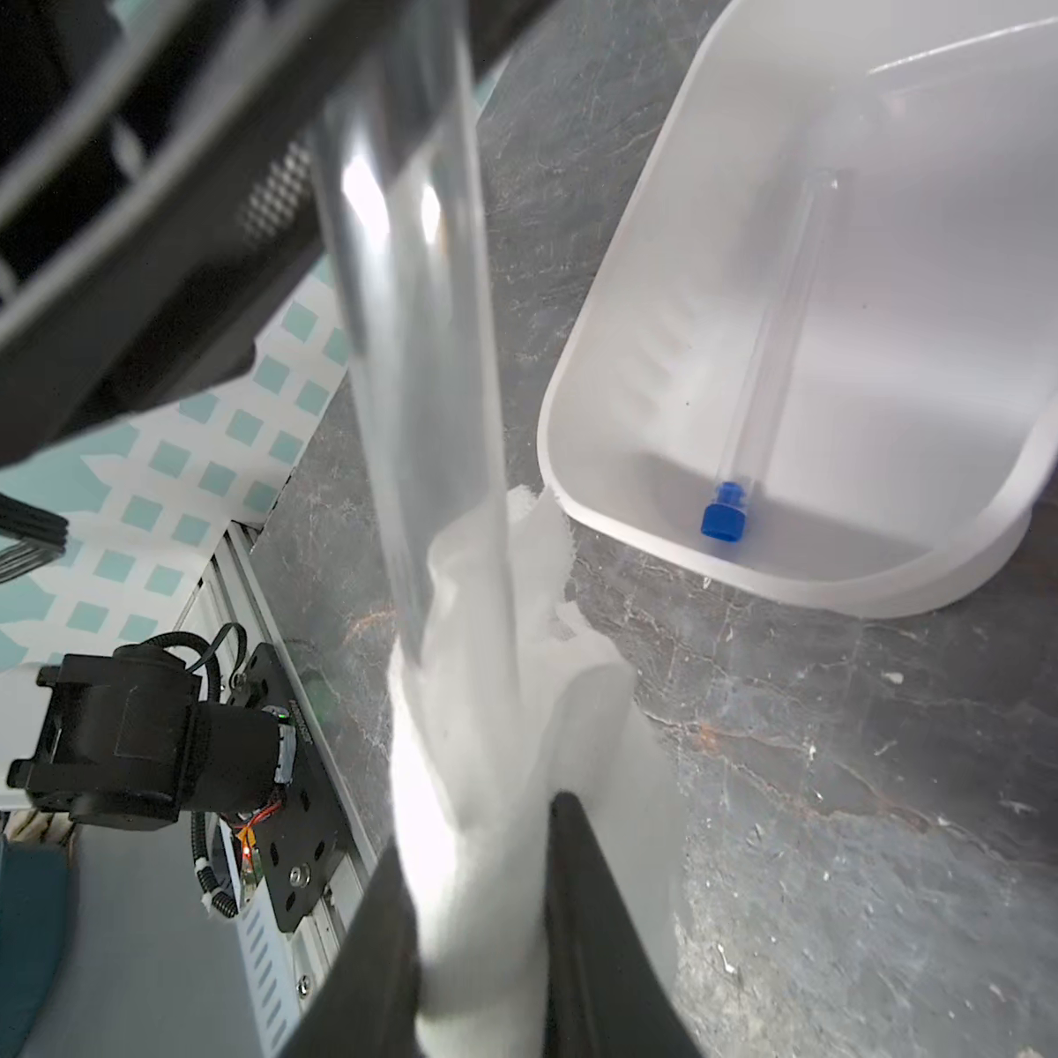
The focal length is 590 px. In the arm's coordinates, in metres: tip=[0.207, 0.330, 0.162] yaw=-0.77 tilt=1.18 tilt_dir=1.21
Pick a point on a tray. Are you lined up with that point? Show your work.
Tray: at (1025, 475)
Going straight down, the gripper lands at: (817, 879)
Error right in the image ≈ 0.087 m
Error up in the image ≈ 0.072 m
Image right, in the arm's axes = (cos(yaw), sin(yaw)) = (cos(-0.77), sin(-0.77)) = (0.718, -0.696)
Image up, in the arm's axes = (-sin(yaw), cos(yaw)) = (0.696, 0.718)
Move = error right × image right + error up × image up = 0.087 × (0.718, -0.696) + 0.072 × (0.696, 0.718) = (0.113, -0.009) m
Goal = tip + move = (0.207, 0.330) + (0.113, -0.009) = (0.320, 0.321) m
Distance to move = √(0.113² + (-0.009)²) = 0.113 m
Lined up (within 0.02 m)? 0.113 ≥ 0.02, so no
